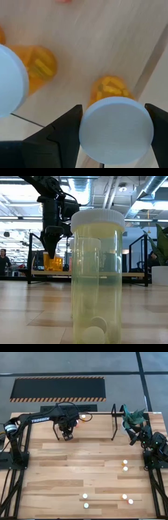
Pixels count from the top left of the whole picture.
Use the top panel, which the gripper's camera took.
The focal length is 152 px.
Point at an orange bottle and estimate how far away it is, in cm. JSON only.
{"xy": [114, 126], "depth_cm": 8.3}
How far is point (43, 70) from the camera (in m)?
0.137
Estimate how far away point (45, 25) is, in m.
0.138
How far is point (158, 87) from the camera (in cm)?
19.3
